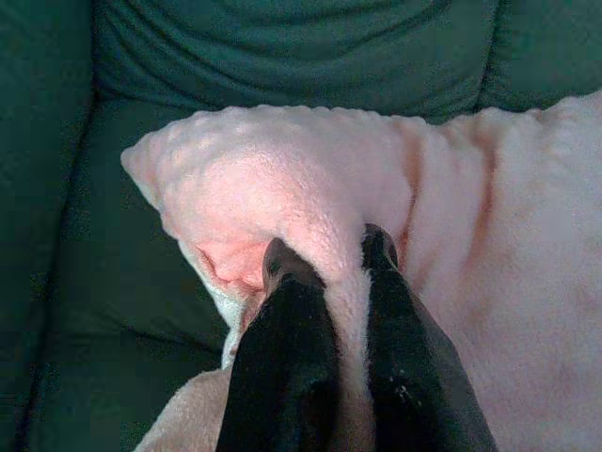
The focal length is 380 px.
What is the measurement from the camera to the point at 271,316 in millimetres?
65

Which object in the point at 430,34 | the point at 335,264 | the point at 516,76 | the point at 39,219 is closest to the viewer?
the point at 335,264

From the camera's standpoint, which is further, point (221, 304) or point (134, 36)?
point (134, 36)

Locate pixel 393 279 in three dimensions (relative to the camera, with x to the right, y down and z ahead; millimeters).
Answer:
(16, 9, 69)

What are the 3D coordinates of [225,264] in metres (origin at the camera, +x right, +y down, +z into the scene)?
(-0.026, 0.011, 0.120)

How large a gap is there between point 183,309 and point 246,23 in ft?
0.875

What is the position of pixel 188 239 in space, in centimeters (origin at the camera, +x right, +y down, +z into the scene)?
(-3.7, 0.3, 11.8)

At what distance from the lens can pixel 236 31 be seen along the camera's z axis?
35.8cm

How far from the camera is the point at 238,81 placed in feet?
1.266

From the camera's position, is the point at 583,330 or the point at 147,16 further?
the point at 147,16

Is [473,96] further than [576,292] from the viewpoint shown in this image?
Yes

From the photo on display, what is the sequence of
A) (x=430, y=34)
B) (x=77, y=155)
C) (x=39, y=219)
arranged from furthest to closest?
(x=430, y=34) > (x=77, y=155) > (x=39, y=219)

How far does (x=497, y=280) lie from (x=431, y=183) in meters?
0.035

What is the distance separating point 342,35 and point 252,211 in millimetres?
361

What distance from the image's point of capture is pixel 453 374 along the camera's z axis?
0.061 metres

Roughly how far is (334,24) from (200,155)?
33.5 centimetres

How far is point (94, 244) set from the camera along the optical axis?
28.2cm

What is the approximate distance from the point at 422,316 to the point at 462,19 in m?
0.483

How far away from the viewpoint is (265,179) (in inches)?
3.25

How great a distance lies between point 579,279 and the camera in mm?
94

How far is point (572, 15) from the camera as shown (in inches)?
19.20

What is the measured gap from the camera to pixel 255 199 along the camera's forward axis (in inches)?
3.31
